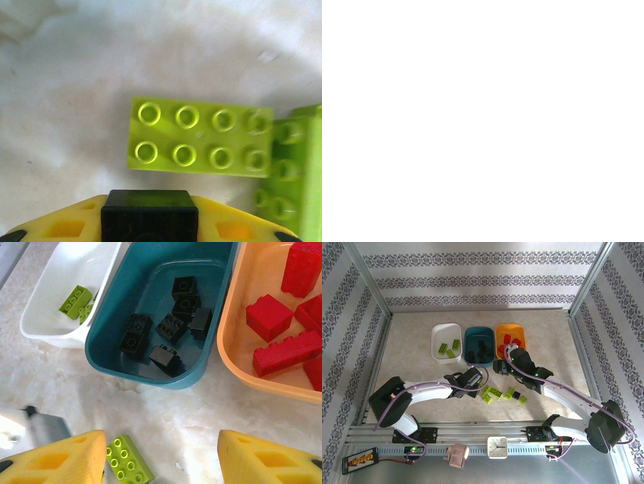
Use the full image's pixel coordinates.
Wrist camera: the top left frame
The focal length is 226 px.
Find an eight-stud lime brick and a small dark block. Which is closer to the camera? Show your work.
Eight-stud lime brick: pixel (197, 137), depth ≈ 9.7 cm
Small dark block: pixel (149, 230), depth ≈ 7.0 cm
Depths: 7.0 < 9.7
Answer: small dark block
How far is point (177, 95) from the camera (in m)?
0.118
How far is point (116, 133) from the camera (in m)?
0.115
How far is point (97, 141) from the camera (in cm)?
11.5
